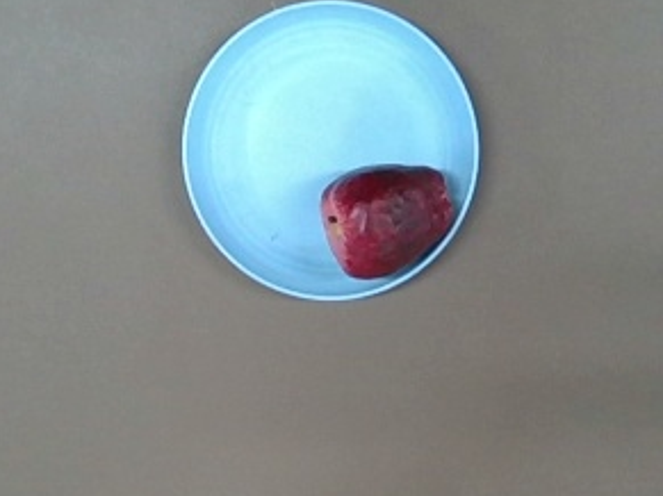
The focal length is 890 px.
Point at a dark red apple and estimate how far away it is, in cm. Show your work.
Pixel: (386, 215)
Edges: (329, 237), (450, 196)
Size in pixels = sqrt((450 - 329)**2 + (237 - 196)**2) = 128 px
Real size ~ 8.4 cm
Distance = focal length * real size / size in pixels = 890 * 8.4 / 128 = 58.4 cm
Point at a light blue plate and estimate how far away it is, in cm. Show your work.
Pixel: (324, 89)
Edges: (330, 1), (330, 299)
Size in pixels = 299 - 1 = 298 px
Real size ~ 19.7 cm
Distance = focal length * real size / size in pixels = 890 * 19.7 / 298 = 58.8 cm
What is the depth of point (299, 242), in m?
0.617
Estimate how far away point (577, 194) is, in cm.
60.8
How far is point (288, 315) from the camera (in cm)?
63.2
